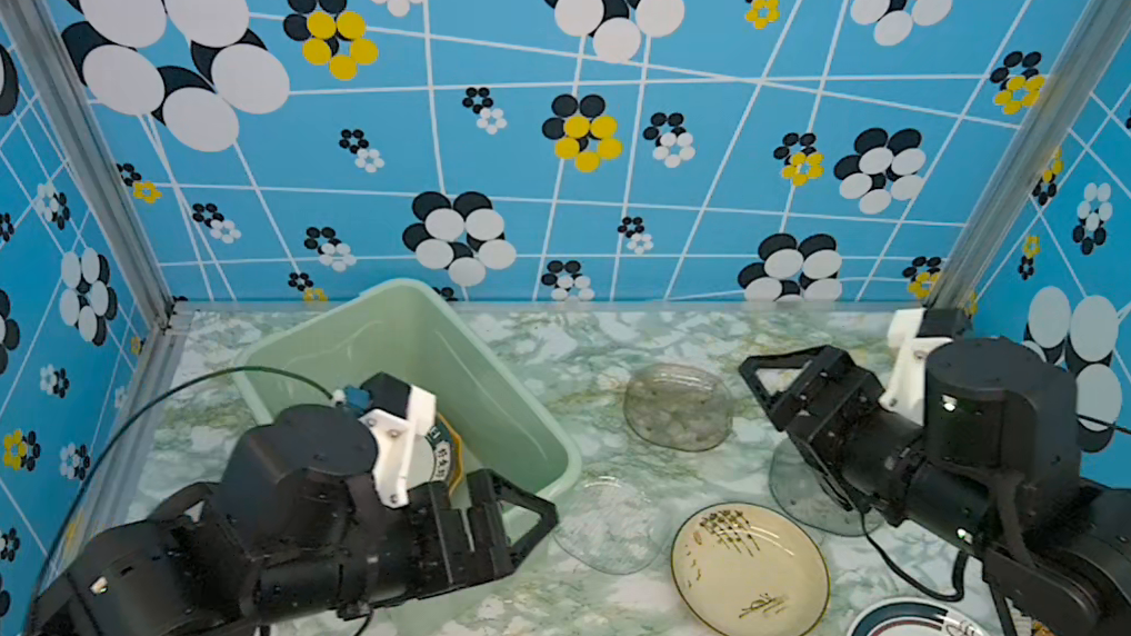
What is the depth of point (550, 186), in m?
1.115
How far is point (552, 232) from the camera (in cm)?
117.9
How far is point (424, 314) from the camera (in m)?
0.979
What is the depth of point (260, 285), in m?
1.252
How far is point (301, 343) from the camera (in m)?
0.948
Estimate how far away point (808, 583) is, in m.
0.934
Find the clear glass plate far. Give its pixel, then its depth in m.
(682, 406), 1.114 m
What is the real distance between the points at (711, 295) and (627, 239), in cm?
17.0
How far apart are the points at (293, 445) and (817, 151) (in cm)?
90.8
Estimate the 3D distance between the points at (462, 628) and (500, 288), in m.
0.534
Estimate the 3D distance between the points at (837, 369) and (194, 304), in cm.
100.6
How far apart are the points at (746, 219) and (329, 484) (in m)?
0.917
